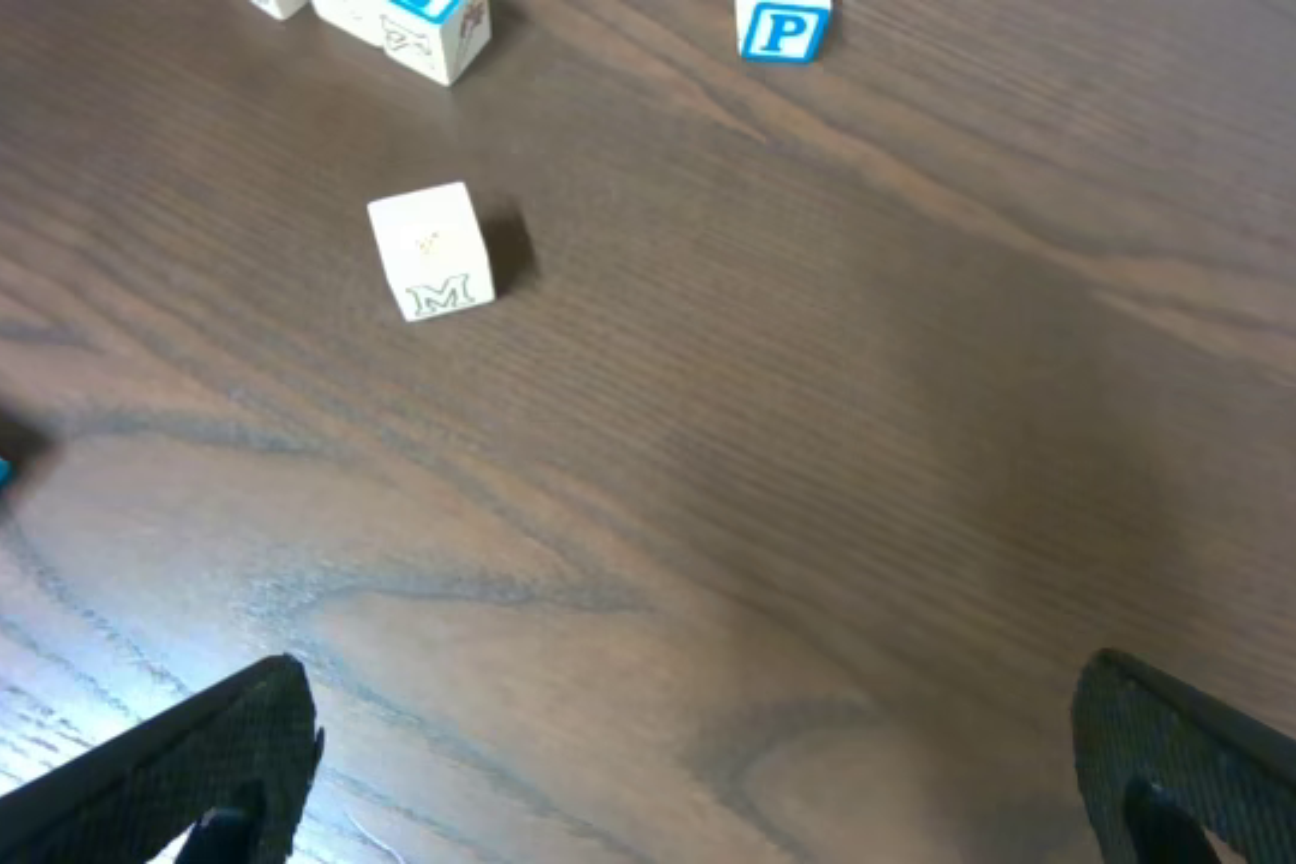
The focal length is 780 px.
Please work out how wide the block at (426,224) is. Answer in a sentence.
The physical width of the block at (426,224) comes out to 1.2 in.

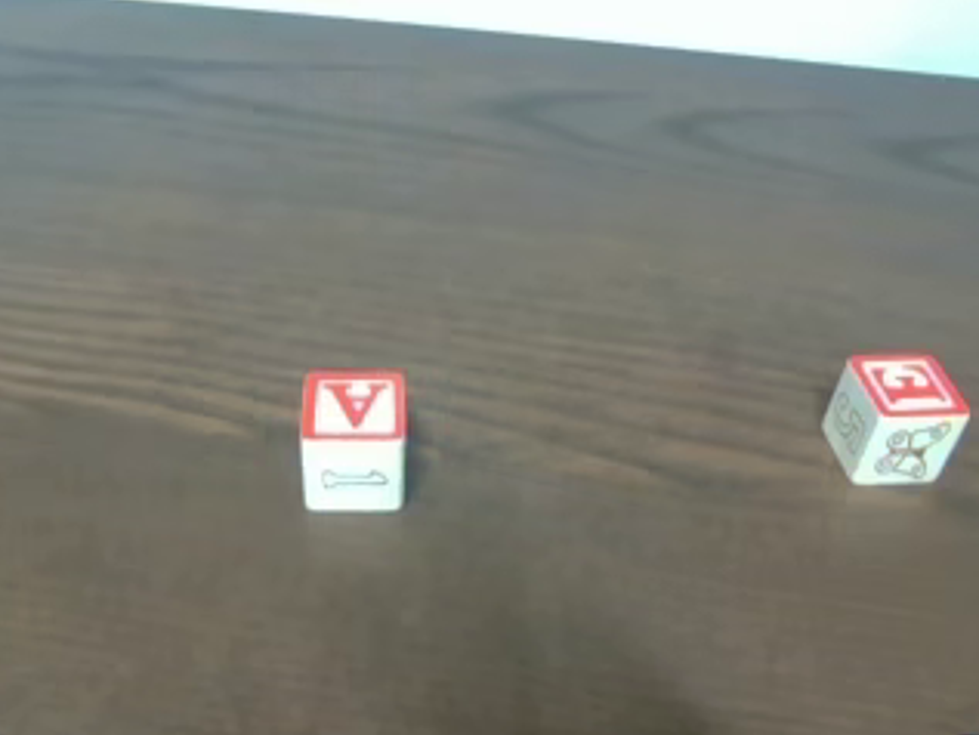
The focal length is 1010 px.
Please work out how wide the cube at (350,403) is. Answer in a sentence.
The physical width of the cube at (350,403) comes out to 1.1 in.

